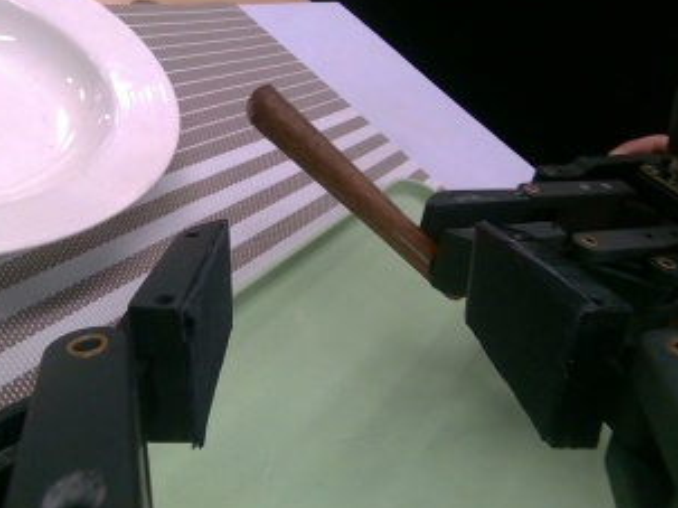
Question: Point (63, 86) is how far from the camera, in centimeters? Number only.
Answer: 24.5

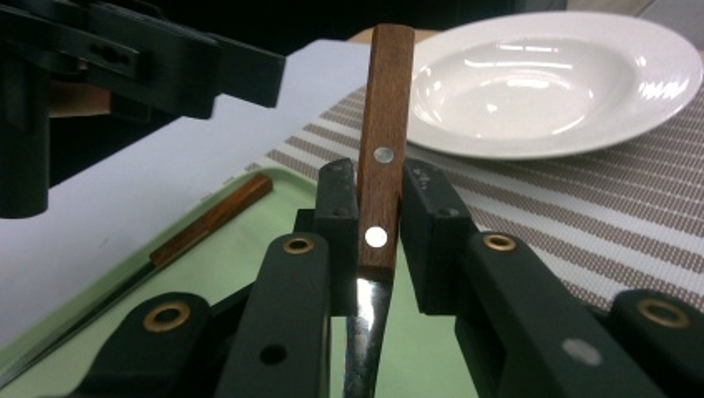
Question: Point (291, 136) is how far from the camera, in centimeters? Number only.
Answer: 33.8

